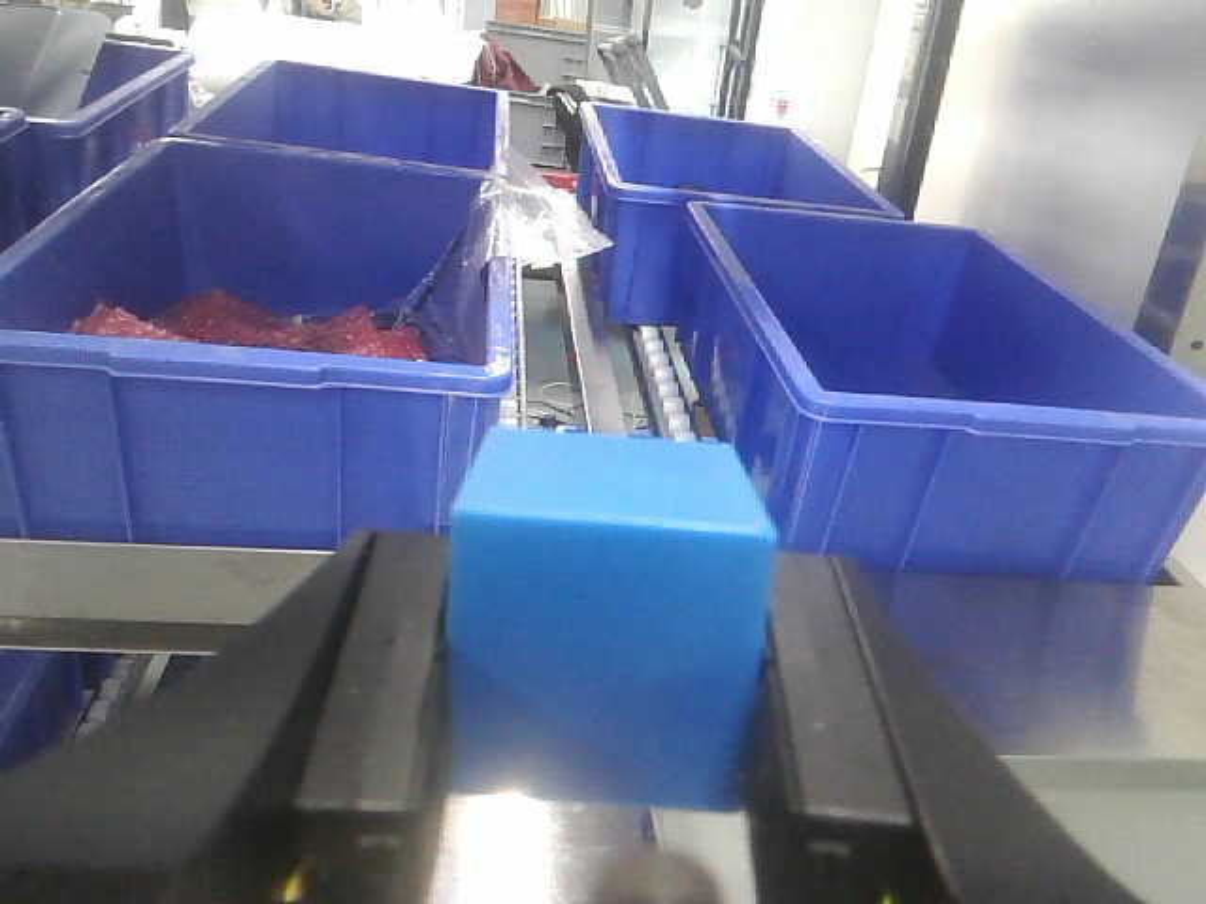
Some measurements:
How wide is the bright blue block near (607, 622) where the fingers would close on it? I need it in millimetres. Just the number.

32

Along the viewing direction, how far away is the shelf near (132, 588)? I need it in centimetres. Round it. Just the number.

61

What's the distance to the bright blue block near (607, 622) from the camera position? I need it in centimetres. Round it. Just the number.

10

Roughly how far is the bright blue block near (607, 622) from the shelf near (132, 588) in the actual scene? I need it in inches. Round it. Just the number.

24

